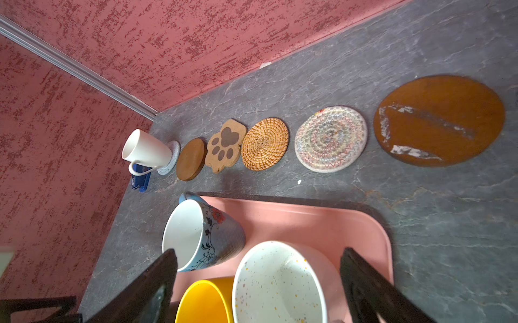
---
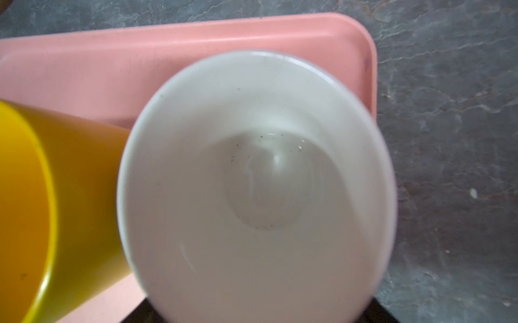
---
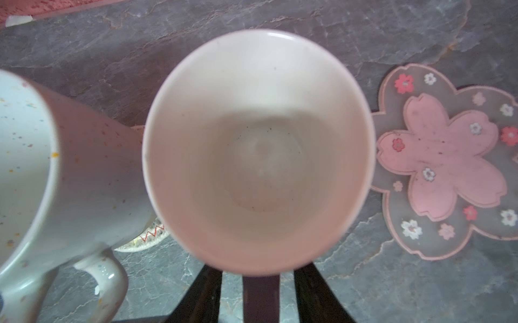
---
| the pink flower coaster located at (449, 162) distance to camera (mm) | 152 |
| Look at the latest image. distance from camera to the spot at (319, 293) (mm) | 64 |
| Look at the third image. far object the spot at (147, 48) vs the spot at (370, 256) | spot at (147, 48) |
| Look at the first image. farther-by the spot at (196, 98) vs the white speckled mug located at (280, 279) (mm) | 371 |
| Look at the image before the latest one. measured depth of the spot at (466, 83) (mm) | 126 |
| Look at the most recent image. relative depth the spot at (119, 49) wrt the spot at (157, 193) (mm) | 131 |
